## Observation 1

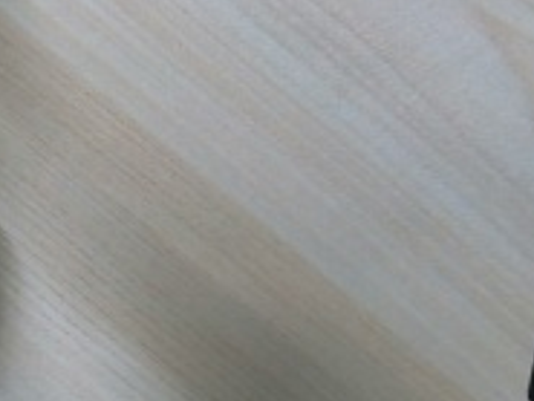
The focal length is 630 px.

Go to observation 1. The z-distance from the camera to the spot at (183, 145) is 149 millimeters.
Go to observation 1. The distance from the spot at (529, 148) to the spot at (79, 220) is 105 millimeters.
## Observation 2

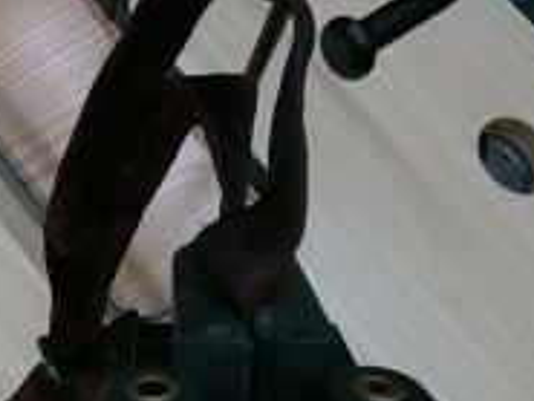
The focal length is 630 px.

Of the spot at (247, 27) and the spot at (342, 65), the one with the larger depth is the spot at (247, 27).
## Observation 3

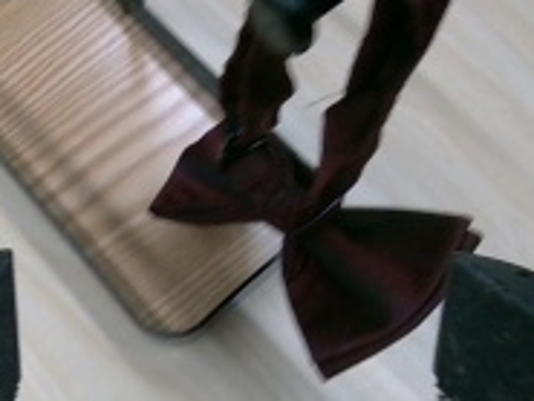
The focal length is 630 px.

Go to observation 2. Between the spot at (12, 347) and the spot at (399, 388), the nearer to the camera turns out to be the spot at (399, 388).
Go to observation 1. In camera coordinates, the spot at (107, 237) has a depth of 147 millimeters.
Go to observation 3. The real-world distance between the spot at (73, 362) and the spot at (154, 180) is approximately 89 millimeters.
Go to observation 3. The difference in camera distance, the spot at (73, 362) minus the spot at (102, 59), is -48 millimeters.
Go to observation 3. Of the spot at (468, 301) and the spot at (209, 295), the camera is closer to the spot at (468, 301).
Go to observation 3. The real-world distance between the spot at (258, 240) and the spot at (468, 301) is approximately 188 millimeters.
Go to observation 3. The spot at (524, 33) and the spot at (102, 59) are 214 millimeters apart.
